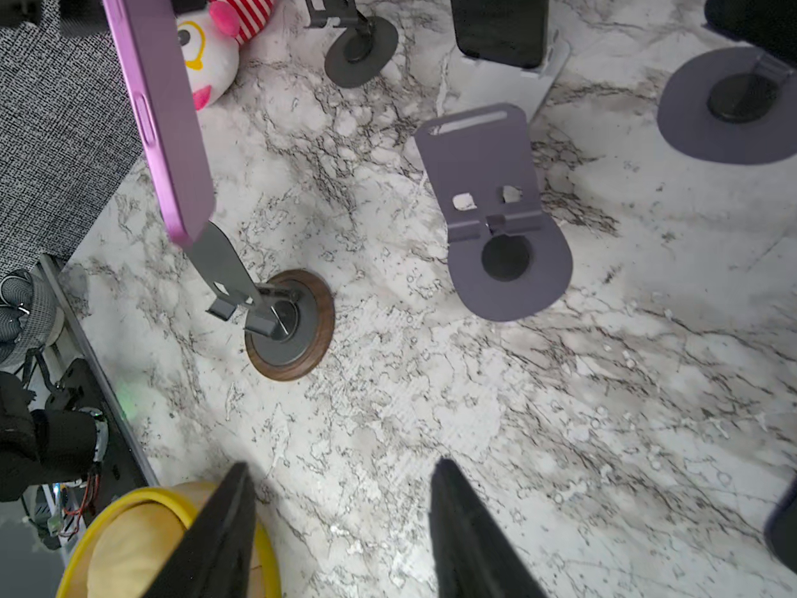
distance camera the phone stand at [507, 256]
Measure in inches. Return JSON.
=> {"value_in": 12.2}
distance the purple phone at [141, 19] and the phone stand at [507, 256]
Measure in inches. Return JSON.
=> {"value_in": 10.3}
How wide is the phone stand at [507, 256], for grasping purposes? Measure in inches. Return JSON.
=> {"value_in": 2.3}
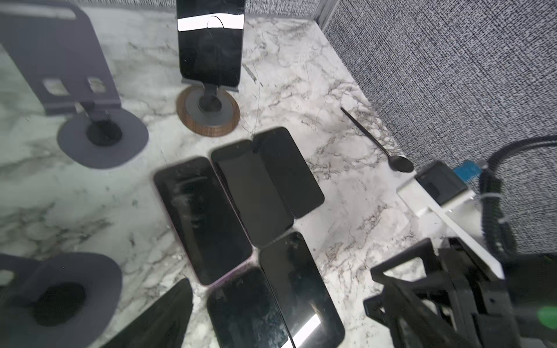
distance camera the dark phone at [213, 238]
Measure in inches. Return JSON.
=> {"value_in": 9.5}
distance the dark phone at [213, 238] and the black spoon at [399, 163]
Measure in inches. Return JSON.
=> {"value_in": 16.1}
